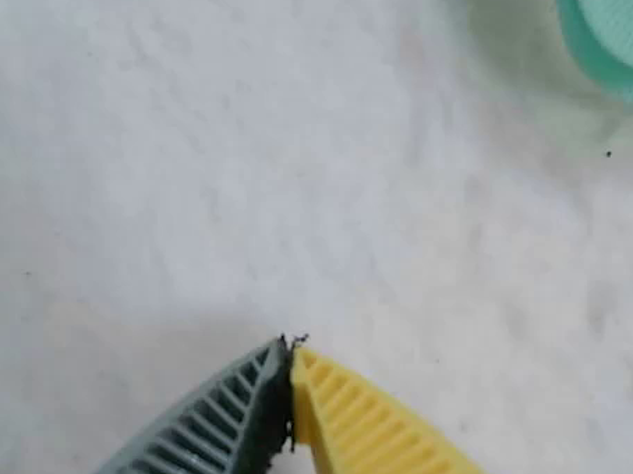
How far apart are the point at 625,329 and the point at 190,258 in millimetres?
115

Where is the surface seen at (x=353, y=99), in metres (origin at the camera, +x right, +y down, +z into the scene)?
(0.010, -0.038, 0.176)

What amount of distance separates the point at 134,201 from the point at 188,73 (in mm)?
41

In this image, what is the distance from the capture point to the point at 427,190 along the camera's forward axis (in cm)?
16.8

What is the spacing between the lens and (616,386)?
0.153 metres

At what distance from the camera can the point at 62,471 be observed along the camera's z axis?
0.554ft

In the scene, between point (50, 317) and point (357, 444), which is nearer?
point (357, 444)

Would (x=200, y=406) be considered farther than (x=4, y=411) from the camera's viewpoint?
No

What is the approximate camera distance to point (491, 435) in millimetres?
155

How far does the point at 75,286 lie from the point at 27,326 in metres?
0.018

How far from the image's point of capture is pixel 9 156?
190 mm

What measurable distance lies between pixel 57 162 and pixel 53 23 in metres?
0.044

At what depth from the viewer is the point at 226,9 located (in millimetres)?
188

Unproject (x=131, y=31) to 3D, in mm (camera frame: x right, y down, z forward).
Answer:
(-55, -61, 191)

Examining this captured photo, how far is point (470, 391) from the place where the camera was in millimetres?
157

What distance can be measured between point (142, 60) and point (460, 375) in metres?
0.127

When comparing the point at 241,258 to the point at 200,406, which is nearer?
the point at 200,406

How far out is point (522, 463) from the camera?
152mm

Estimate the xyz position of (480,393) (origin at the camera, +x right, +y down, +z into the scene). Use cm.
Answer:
(4.1, 4.0, 15.7)

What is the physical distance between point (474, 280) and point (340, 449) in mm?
75

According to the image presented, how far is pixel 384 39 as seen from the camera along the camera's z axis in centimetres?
17.8
